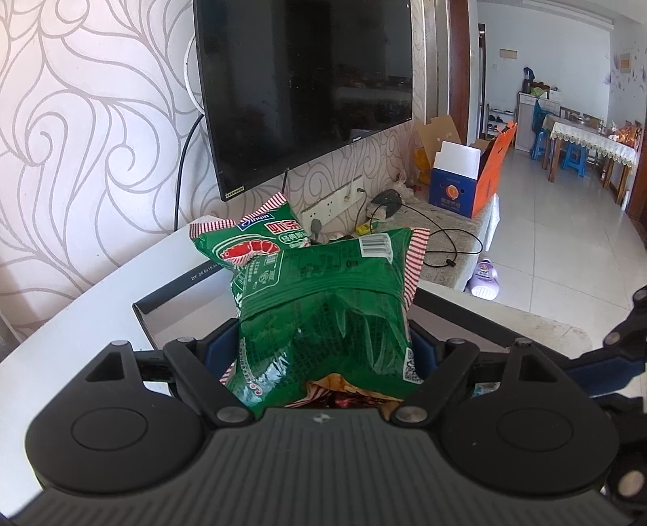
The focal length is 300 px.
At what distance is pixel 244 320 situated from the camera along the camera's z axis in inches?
5.09

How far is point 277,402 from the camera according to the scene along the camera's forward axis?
116 mm

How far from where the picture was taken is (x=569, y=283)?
1458 millimetres

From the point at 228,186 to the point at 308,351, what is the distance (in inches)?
17.77

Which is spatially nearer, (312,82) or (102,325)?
(102,325)

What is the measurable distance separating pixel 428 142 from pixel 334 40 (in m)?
0.725

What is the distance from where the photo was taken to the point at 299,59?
0.531 metres

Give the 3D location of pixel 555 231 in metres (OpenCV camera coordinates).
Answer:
(1.924, -0.188, 1.963)

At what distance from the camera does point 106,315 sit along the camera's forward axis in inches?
10.57

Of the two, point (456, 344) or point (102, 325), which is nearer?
point (456, 344)

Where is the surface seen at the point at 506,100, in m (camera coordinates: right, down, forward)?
(3.094, -2.578, 3.931)

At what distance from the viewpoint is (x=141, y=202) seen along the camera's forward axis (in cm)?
45.0

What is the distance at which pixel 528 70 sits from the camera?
11.184 feet

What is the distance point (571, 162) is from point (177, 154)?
489.1 cm

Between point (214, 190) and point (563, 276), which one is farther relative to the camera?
point (563, 276)

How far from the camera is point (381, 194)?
1187 millimetres

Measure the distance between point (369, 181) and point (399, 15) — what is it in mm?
654

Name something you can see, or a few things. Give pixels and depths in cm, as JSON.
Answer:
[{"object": "wall TV", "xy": [303, 89], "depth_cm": 57.6}]
